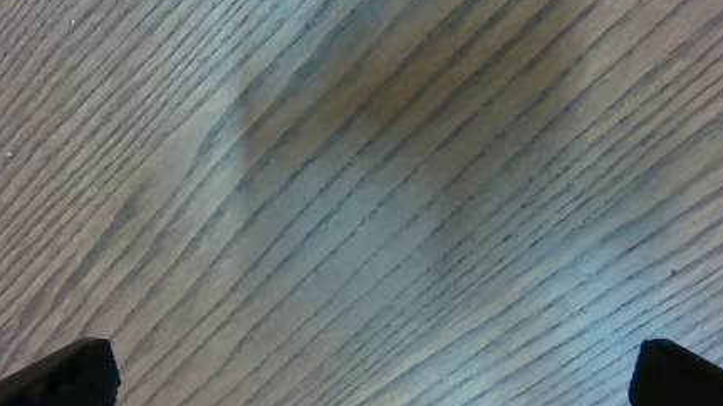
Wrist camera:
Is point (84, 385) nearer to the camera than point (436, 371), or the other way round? Pretty sure it's point (84, 385).
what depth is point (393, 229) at Its depth is about 20.3 centimetres.
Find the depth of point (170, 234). Approximately 20.8 centimetres.
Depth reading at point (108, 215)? Approximately 20.7 centimetres.
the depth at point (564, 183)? Point (564, 183) sits about 19.4 centimetres away.
